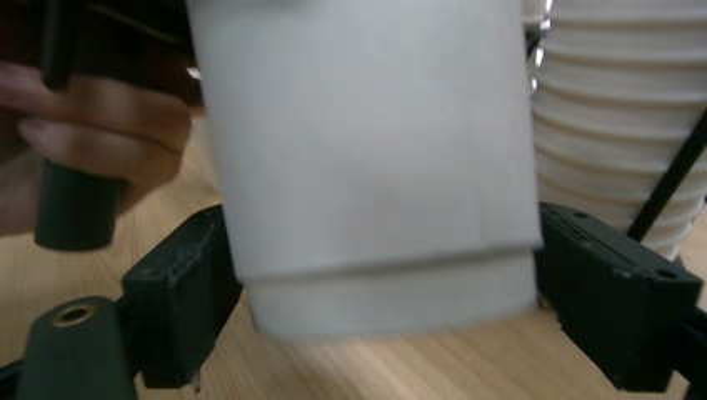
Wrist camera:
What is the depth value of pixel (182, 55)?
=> 14.3 cm.
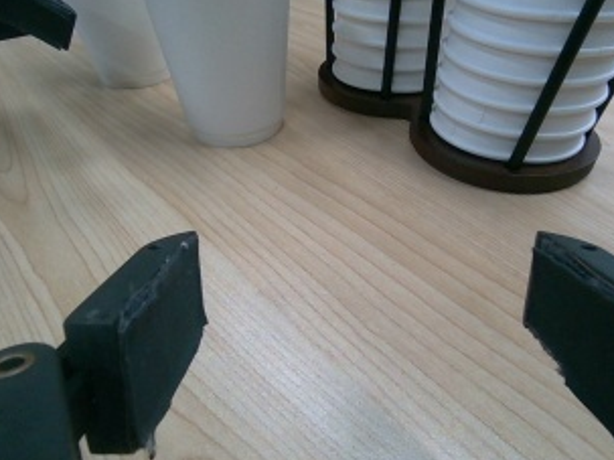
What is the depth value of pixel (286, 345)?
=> 16.4 cm.
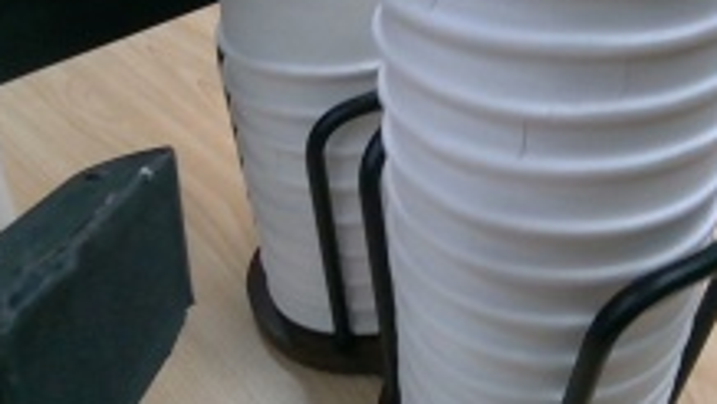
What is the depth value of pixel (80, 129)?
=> 46.3 cm.
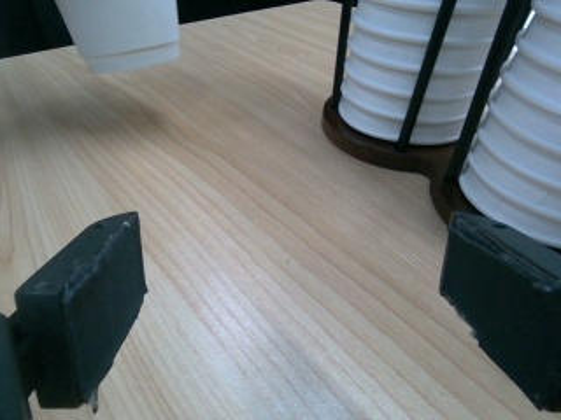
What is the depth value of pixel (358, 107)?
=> 24.2 cm.
